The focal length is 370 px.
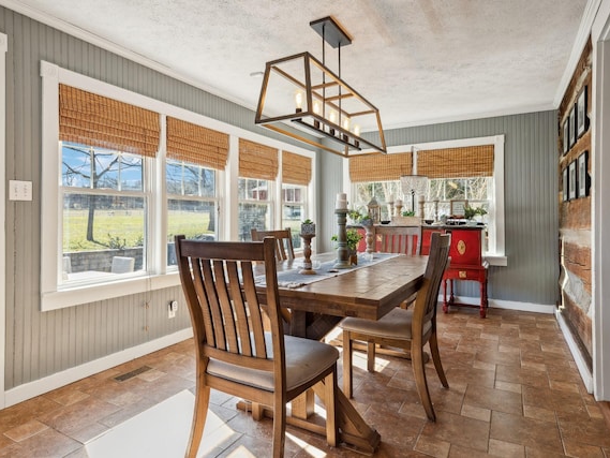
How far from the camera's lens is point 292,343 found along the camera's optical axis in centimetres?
182

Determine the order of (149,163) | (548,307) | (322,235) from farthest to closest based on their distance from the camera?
(322,235), (548,307), (149,163)

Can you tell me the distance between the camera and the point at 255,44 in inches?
113

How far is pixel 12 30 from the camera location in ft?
7.42

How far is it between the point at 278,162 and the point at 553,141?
10.9ft

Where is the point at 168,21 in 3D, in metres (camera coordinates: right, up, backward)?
(-0.93, 1.41, -2.53)

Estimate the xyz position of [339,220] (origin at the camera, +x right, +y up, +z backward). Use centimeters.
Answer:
(22, 5, -238)

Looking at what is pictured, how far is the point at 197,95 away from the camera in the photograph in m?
3.67

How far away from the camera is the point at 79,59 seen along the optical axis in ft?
8.66

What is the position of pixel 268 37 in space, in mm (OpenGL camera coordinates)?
(-271, 1419, -2754)

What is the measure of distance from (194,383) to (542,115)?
4771 millimetres

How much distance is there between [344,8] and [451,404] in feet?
8.38

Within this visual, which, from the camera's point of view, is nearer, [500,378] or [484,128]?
[500,378]

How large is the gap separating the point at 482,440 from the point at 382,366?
100cm

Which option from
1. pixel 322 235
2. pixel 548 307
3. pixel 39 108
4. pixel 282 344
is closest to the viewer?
pixel 282 344

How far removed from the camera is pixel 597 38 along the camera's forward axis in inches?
91.8

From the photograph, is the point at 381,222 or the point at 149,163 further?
the point at 381,222

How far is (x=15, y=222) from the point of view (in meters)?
2.30

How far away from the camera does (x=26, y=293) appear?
7.73 feet

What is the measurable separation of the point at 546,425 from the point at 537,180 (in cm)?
332

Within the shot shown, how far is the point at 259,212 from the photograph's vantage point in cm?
473

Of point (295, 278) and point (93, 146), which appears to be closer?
point (295, 278)

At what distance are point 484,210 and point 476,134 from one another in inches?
39.8
